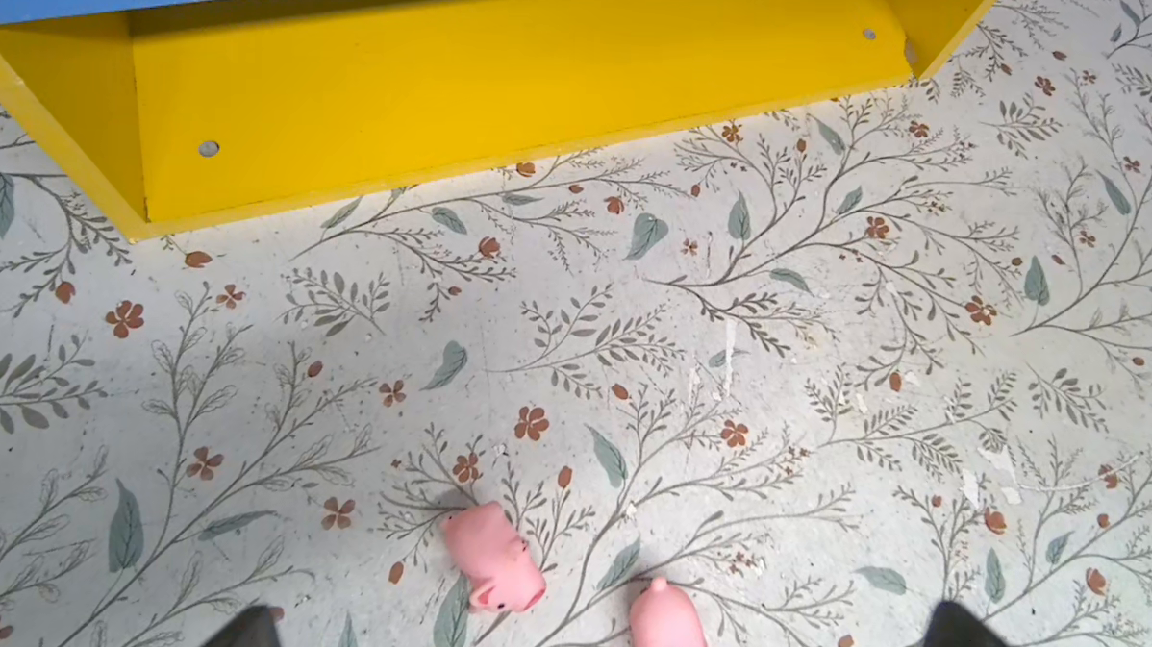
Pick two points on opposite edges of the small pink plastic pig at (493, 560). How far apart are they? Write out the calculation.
Physical span: about 2.8 cm
Edges: (463, 573), (527, 547)
Span in the image = sqrt((527 - 463)^2 + (573 - 547)^2) = 69 px
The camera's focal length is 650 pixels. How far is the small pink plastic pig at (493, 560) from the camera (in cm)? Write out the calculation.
Depth = focal length * physical span / span in the image = 650 * 2.8 / 69 = 26.4 cm
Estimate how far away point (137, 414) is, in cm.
29.0
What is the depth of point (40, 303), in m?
0.303
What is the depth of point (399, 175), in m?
0.353
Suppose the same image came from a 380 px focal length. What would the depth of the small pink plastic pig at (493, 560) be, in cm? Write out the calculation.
Depth = focal length * physical span / span in the image = 380 * 2.8 / 69 = 15.4 cm
